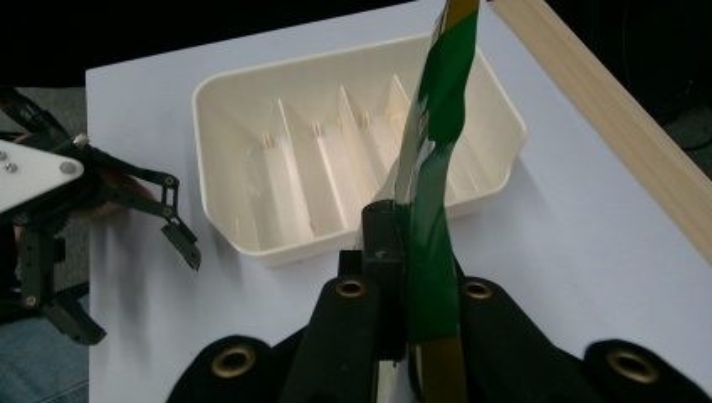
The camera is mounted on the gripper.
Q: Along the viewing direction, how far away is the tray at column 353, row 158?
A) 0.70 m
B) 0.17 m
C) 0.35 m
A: C
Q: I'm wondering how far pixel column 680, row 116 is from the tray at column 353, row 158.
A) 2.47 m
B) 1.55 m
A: B
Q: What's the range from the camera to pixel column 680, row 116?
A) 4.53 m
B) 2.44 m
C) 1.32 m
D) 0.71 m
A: C
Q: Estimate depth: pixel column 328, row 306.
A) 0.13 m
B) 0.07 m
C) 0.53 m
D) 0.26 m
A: B
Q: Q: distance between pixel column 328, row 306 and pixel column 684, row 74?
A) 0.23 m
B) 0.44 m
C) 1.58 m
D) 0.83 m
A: C
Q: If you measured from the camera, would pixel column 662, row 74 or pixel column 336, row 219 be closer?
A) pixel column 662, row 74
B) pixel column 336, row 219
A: B
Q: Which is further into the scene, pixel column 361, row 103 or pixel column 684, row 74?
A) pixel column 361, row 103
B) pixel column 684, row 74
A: B
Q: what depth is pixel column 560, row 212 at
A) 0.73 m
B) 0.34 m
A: B
